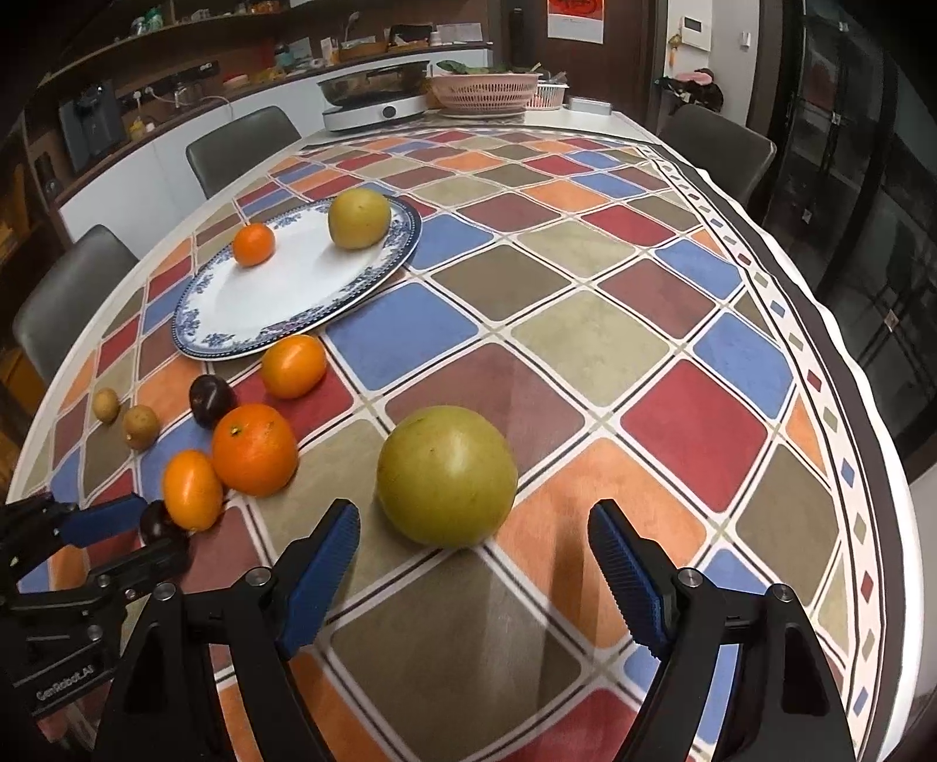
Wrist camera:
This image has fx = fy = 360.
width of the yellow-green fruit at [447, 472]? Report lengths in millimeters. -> 45 mm.
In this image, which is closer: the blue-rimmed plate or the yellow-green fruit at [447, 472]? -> The yellow-green fruit.
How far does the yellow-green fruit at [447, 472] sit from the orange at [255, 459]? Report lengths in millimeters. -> 81 mm.
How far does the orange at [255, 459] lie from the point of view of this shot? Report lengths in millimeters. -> 123 mm.
